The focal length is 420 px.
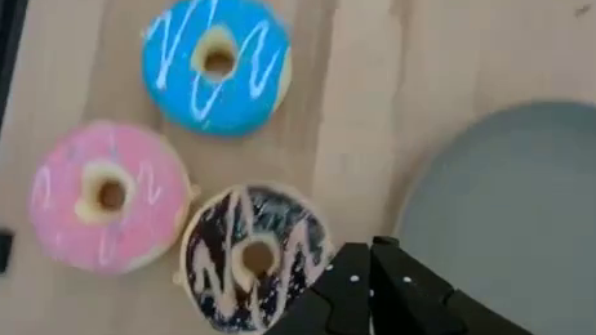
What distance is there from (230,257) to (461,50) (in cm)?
18.9

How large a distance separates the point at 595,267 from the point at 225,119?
0.237 meters

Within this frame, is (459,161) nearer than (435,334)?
No

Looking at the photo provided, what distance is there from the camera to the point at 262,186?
22.9 cm

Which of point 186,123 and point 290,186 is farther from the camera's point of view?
point 290,186

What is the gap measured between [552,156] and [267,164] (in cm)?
17.6

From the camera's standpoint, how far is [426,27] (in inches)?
10.30

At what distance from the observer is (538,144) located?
9.72 inches

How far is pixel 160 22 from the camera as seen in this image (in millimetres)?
234

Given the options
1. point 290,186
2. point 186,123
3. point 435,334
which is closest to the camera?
point 435,334

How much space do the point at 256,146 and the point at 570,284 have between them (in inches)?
8.18

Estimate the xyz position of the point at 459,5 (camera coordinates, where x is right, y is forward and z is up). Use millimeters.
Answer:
(104, 263, 104)

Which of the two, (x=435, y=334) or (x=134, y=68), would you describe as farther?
(x=134, y=68)

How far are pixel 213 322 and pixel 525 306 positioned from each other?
181mm

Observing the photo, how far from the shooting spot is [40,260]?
0.248 m

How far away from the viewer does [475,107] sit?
255mm

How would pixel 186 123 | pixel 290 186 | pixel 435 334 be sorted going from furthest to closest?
pixel 290 186, pixel 186 123, pixel 435 334

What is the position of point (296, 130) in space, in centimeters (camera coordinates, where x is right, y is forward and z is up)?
(-0.1, 25.5, 2.2)

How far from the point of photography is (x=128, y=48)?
0.262 meters

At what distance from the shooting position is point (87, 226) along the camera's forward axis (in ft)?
0.726

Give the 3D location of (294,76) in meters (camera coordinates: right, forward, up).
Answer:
(-0.002, 0.259, 0.056)

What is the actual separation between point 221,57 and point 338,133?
0.267 feet

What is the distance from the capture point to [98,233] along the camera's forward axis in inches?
8.67
